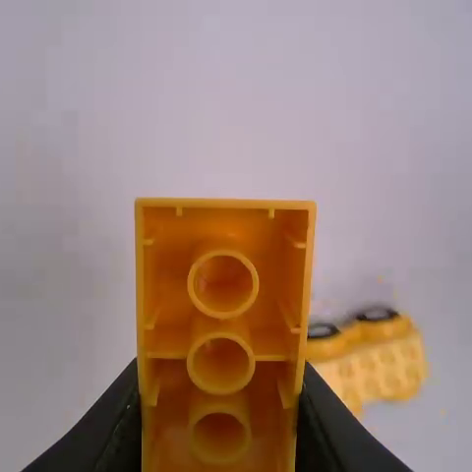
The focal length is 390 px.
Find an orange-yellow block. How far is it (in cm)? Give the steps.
Pixel: (225, 265)
Edge pixels: (138, 335), (305, 335)
Size in the image = 305 - 138 = 167 px
Actual size ~ 3.4 cm
Distance from the camera = focal length * actual size / size in the image = 390 * 3.4 / 167 = 7.9 cm
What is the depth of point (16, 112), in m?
0.238
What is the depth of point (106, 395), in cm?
7.1
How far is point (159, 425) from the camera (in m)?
0.085
